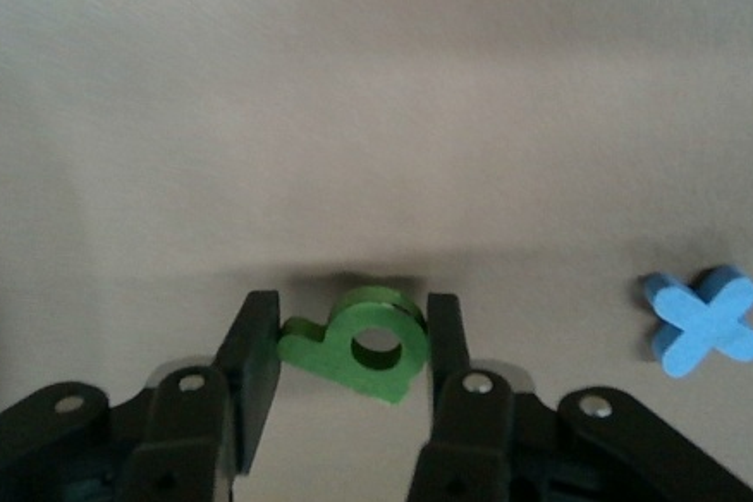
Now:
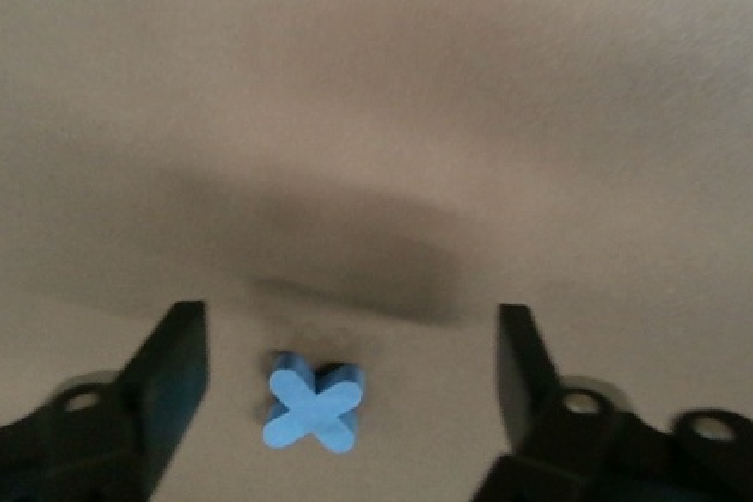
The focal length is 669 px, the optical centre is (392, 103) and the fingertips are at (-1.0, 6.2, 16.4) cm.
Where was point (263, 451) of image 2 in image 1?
[669, 383]
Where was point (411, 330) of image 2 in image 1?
out of view
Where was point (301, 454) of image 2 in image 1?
[711, 374]
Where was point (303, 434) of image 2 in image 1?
[706, 352]
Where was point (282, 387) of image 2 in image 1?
[670, 308]
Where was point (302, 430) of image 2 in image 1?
[703, 348]
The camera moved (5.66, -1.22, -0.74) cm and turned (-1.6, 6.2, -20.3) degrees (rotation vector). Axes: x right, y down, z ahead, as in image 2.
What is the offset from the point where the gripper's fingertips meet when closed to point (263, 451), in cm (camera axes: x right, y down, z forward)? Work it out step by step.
Match in image 1: (669, 383)
Lens distortion: small
Corrected for the turn = (669, 383) rotated by (1.6, -6.2, 20.3) degrees = (482, 417)
Disparity in x = 482 - 263 = 219 px
Pixels from centre = 482 - 392 = 90 px
Depth = (focal length * move right - pixels from centre * move ahead) / disparity = (669 * 5.66 - 90 * (-0.74)) / 219 = (3786.54 - (-66.6)) / 219 = 3853.14 / 219 = 17.6 cm
Right of the camera = (x - centre x) * depth / focal length = (263 - 392) * 17.6 / 669 = -3.4 cm
Down from the camera = (y - centre y) * depth / focal length = (451 - 103) * 17.6 / 669 = 9.2 cm
Offset = (right, down, depth) - fingertips = (-3.4, 9.2, 17.6) - (-1.0, 6.2, 16.4) = (-2.4, 3.0, 1.2) cm
Would the fingertips close on that exact spot? no
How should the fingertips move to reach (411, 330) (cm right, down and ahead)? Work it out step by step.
Match in image 1: out of view, so can't triangulate
Estimated depth ~ 17.5 cm
Right of the camera = (x - centre x) * depth / focal length = (411 - 392) * 17.5 / 669 = 0.5 cm
Down from the camera = (y - centre y) * depth / focal length = (330 - 103) * 17.5 / 669 = 5.9 cm
Offset = (right, down, depth) - fingertips = (0.5, 5.9, 17.5) - (-1.0, 6.2, 16.4) = (1.5, -0.3, 1.1) cm
Would the fingertips close on that exact spot? maybe
